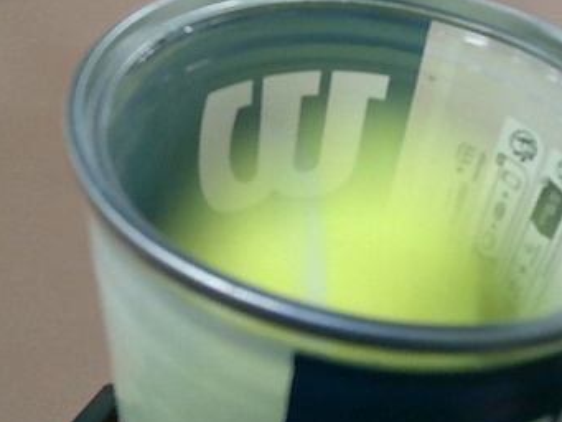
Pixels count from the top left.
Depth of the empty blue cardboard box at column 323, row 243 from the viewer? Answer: I can't find the empty blue cardboard box in this picture.
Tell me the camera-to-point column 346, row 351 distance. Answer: 72 mm
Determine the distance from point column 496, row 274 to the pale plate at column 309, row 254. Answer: I can't answer that: there isn't a pale plate in the photo.
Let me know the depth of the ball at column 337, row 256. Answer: 161 mm
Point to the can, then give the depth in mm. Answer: column 386, row 281, 161 mm
